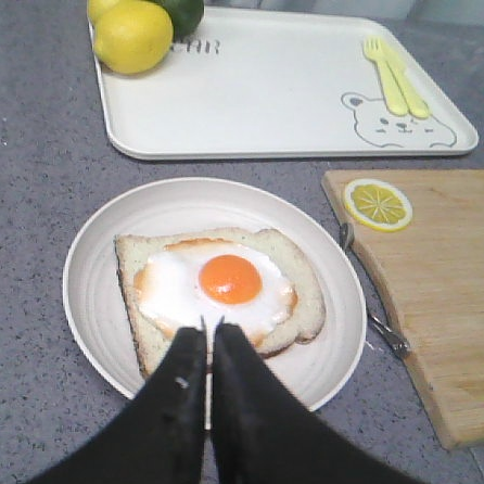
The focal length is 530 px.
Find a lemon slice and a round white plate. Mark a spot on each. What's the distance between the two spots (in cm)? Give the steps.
Lemon slice: pixel (374, 201), depth ≈ 44.2 cm
Round white plate: pixel (314, 369), depth ≈ 33.8 cm
Difference in the image plane ≈ 13.4 cm
Depth difference = 44.2 - 33.8 = 10.4 cm
Distance = sqrt(difference in the image plane^2 + depth difference^2) = sqrt(13.4^2 + 10.4^2) = 17.0 cm
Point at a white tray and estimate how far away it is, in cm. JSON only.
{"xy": [264, 84], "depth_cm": 55.8}
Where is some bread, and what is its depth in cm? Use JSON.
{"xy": [302, 326], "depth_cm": 34.6}
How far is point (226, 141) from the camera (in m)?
0.483
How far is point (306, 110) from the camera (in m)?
0.540
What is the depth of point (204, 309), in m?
0.332
